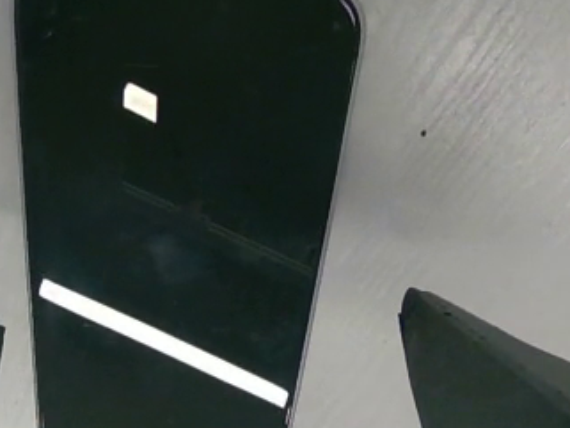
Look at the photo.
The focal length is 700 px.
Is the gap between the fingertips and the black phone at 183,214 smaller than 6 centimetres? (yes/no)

Yes

